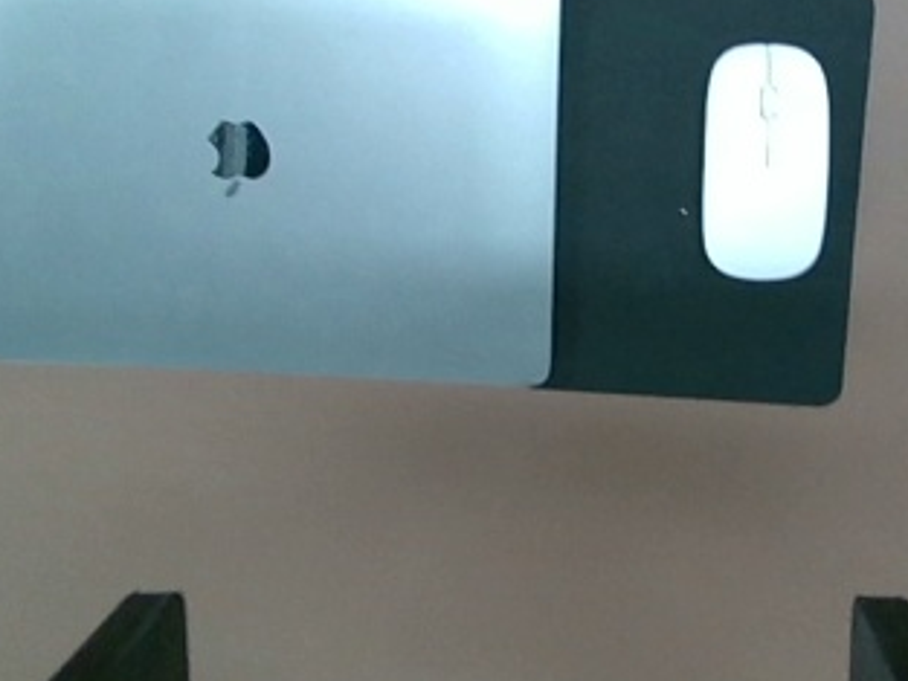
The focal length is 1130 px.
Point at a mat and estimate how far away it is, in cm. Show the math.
Position in the image: (630, 186)
Edges: (557, 180), (858, 198)
Size in the image = √((858 − 557)² + (198 − 180)²) = 302 px
Actual size ≈ 14.7 cm
Depth = focal length × actual size / size in the image = 1130 × 14.7 / 302 = 55.0 cm
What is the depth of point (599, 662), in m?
0.593
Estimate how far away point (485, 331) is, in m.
0.558
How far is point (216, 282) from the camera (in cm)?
56.2
